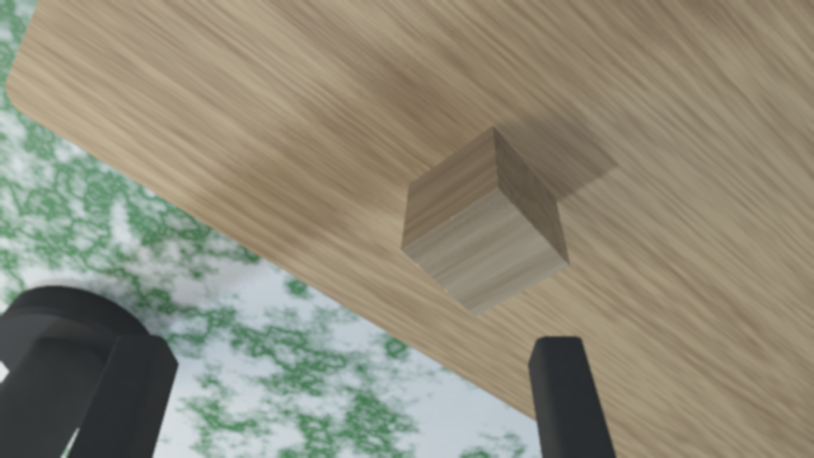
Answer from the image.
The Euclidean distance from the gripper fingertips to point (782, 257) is 0.261 m.
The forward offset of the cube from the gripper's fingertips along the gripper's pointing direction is 0.094 m.
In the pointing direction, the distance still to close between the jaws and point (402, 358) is 0.117 m.
